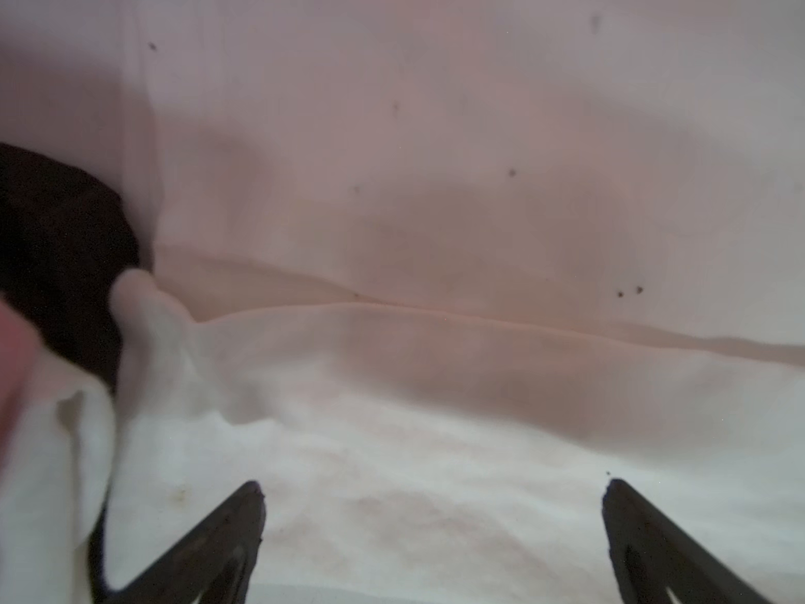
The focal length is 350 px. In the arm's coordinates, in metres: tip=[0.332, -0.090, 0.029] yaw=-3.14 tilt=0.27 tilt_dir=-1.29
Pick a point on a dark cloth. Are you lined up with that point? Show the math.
Dark cloth: pixel (30, 242)
Spot straight below the gripper: (434, 445)
Gap right in the image ≈ -0.114 m
Gap up in the image ≈ 0.064 m
Image right, in the arm's axes = (cos(yaw), sin(yaw)) = (cos(-3.14), sin(-3.14)) = (-1.000, -0.002)
Image up, in the arm's axes = (-sin(yaw), cos(yaw)) = (0.002, -1.000)
Move = gap right × image right + gap up × image up = -0.114 × (-1.000, -0.002) + 0.064 × (0.002, -1.000) = (0.114, -0.064) m
Target = tip + move = (0.332, -0.090) + (0.114, -0.064) = (0.446, -0.154) m
Length of the move = √(0.114² + (-0.064)²) = 0.131 m
Lined up (within 0.02 m)? 0.131 ≥ 0.02, so no
